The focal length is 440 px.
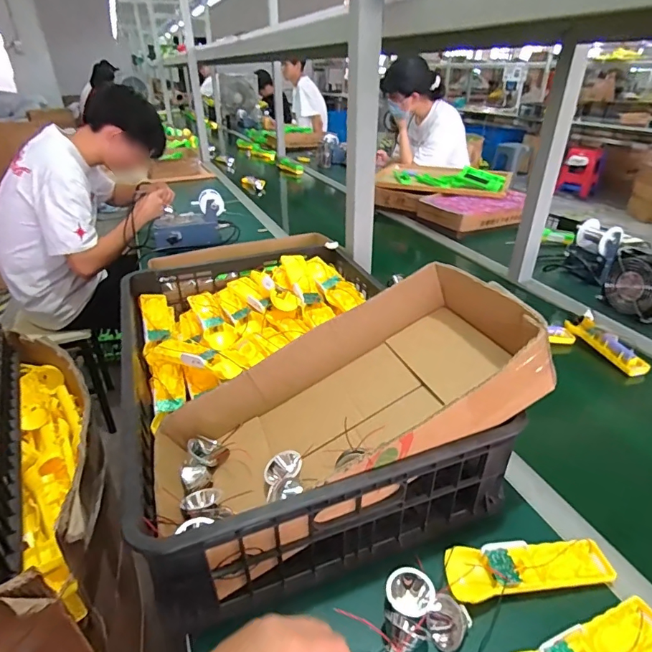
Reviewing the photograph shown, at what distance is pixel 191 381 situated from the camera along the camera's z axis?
648 mm

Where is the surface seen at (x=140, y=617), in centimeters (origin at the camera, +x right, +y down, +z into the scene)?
(-28.6, 45.2, 66.6)

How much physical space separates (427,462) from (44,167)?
4.348 feet

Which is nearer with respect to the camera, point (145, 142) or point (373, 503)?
point (373, 503)

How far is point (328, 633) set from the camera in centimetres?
30.4

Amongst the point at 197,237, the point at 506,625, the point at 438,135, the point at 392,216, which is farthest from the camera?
the point at 438,135

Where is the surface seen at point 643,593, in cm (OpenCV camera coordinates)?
(31.1, 26.3, 41.6)

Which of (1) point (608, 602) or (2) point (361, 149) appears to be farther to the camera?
(2) point (361, 149)

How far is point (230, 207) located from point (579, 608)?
1.401m

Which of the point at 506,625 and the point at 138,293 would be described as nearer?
the point at 506,625

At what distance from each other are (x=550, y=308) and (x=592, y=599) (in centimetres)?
79.8

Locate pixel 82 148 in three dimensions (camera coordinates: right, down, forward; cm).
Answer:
(-72.1, -52.5, 134.2)

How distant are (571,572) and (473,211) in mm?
1075

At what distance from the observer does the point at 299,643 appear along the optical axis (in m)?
0.287

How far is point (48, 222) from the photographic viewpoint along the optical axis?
124.7 centimetres

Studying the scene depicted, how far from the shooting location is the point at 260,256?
35.75 inches

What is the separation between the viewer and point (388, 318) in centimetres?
59.0

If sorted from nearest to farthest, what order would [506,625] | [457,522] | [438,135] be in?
[506,625], [457,522], [438,135]

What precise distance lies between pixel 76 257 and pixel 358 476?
1207 millimetres

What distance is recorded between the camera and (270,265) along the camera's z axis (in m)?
0.849

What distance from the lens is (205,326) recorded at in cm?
74.0

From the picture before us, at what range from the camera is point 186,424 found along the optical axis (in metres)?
0.552

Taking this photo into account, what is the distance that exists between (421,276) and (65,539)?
50.7 centimetres
